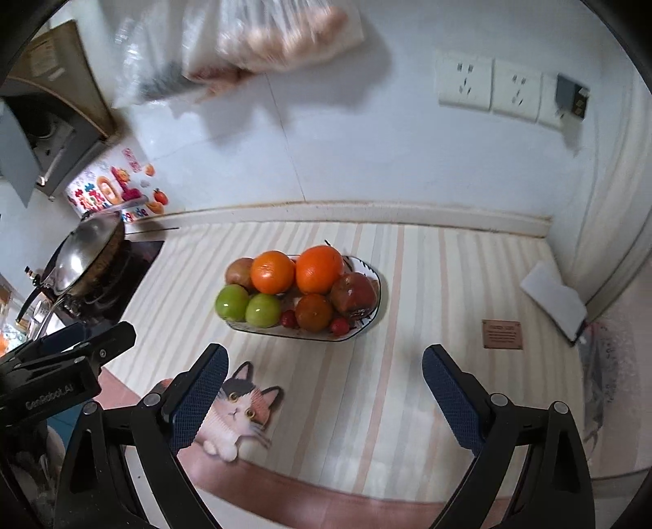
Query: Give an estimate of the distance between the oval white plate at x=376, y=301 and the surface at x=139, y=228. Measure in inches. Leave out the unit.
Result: 34.5
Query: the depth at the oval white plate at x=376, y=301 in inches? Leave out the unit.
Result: 14.2
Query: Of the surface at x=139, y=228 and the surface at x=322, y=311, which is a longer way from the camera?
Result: surface at x=139, y=228
